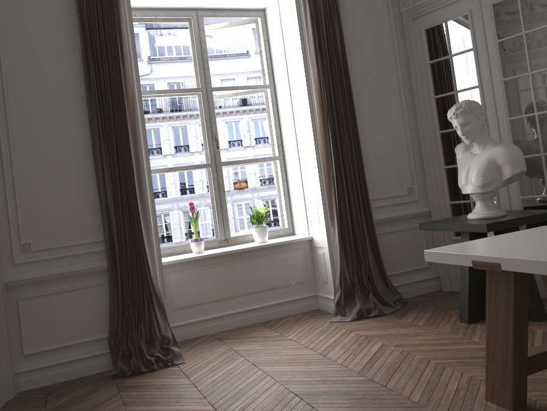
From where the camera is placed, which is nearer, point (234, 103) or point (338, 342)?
point (338, 342)

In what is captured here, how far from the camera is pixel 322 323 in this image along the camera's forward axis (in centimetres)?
469

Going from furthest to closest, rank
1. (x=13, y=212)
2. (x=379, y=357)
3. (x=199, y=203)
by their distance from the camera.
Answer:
1. (x=199, y=203)
2. (x=13, y=212)
3. (x=379, y=357)

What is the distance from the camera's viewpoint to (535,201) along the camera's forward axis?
4456 millimetres

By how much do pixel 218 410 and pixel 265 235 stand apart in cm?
220

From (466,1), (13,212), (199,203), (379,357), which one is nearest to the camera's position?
(379,357)

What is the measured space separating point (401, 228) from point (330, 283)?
0.88 meters

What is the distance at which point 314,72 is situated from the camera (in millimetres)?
4790

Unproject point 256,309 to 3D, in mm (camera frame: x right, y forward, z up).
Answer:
(-150, 5009, -937)

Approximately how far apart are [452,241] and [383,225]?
659 millimetres

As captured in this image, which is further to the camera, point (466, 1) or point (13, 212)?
point (466, 1)

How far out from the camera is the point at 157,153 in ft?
25.9

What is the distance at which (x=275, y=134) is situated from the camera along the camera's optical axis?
5473 millimetres

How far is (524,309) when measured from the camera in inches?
99.8

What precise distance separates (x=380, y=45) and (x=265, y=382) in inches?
132

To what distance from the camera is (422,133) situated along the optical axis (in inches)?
205

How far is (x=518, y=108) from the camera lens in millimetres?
4453

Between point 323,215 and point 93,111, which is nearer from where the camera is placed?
point 93,111

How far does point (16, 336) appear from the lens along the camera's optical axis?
3.97 metres

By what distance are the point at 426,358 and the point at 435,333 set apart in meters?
0.52

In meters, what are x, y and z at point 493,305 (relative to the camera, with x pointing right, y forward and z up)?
(1.05, 2.62, -0.47)

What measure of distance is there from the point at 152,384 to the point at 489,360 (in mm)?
2157

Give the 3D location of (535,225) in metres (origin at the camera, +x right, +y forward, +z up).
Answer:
(2.16, 4.49, -0.16)
